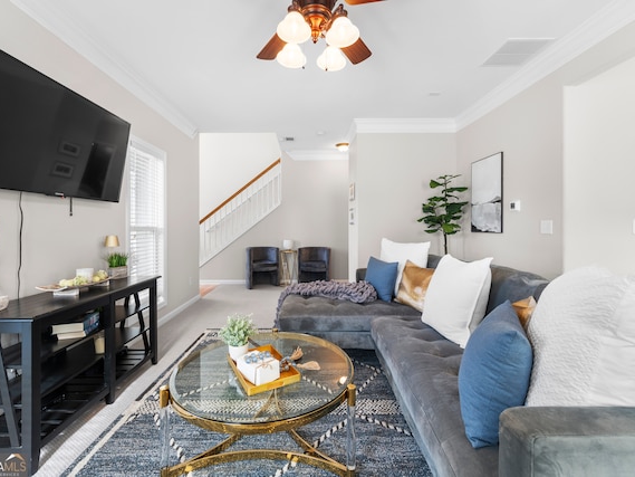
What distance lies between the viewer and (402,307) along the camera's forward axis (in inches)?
111

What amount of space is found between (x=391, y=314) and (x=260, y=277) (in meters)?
4.38

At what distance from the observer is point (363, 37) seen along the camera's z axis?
2480mm

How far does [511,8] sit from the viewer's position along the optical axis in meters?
2.17

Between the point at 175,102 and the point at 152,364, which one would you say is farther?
the point at 175,102

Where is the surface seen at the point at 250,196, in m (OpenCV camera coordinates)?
(-1.51, -0.95, 6.99)

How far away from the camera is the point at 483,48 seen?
2.66 m

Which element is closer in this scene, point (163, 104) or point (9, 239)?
point (9, 239)

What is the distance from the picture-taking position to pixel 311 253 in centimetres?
662

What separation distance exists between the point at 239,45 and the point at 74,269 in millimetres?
2227

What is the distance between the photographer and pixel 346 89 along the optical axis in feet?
11.2

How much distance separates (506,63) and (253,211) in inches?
206

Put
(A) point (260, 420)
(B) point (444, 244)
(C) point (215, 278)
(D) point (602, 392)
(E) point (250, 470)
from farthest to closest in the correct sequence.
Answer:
(C) point (215, 278) > (B) point (444, 244) > (E) point (250, 470) > (A) point (260, 420) > (D) point (602, 392)

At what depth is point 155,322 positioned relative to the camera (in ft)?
8.89

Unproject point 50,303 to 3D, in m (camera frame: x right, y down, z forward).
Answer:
(-1.54, 0.37, 1.78)

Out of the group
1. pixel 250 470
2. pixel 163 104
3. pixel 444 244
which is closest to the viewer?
pixel 250 470

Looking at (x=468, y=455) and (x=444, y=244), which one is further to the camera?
(x=444, y=244)

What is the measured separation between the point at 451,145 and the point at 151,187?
4.05 meters

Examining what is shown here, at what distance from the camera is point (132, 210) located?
3.25 m

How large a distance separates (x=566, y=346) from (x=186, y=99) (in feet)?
13.3

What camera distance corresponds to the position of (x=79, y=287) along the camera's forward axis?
6.84ft

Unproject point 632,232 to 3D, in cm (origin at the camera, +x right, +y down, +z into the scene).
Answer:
(261, -5, 263)

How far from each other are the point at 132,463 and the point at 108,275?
5.27 feet
